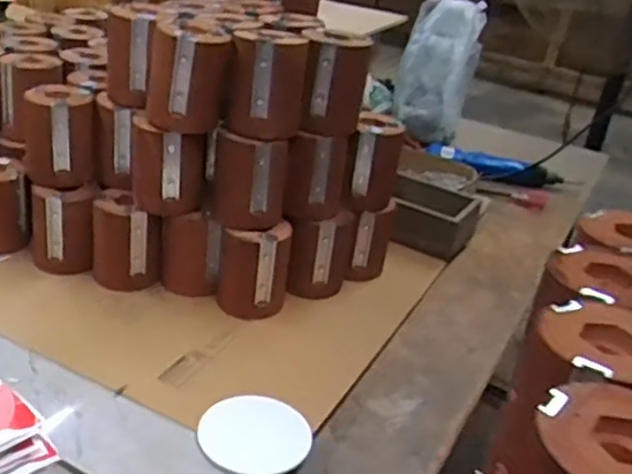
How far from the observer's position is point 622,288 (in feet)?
1.570

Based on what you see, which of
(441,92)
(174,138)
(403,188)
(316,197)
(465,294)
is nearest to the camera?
(174,138)

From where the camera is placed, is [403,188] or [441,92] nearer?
[403,188]

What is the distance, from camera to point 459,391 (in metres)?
0.758

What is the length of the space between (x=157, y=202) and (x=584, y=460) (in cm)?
55.8

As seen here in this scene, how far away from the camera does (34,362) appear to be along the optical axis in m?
0.687

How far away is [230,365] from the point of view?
0.744m

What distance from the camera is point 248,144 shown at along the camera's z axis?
2.482 feet

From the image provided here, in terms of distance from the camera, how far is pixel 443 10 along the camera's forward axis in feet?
4.384

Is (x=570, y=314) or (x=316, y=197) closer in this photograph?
(x=570, y=314)

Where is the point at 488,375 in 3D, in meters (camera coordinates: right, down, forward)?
(0.185, 0.149, 0.792)

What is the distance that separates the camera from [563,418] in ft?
1.163

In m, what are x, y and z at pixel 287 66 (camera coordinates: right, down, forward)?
(-0.029, -0.176, 0.743)

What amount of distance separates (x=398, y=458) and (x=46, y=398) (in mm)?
330

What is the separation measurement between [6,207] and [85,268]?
0.125 metres

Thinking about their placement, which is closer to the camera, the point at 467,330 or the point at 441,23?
the point at 467,330

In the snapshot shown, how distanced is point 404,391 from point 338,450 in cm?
12.1

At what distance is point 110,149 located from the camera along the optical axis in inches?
32.37

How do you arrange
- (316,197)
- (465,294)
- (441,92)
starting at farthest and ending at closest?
(441,92) > (465,294) > (316,197)

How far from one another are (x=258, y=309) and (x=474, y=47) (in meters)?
0.777

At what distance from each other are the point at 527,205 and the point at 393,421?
62.4 cm

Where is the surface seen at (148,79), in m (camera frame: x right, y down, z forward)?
(-0.182, -0.171, 0.772)

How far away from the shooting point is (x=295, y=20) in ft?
2.777
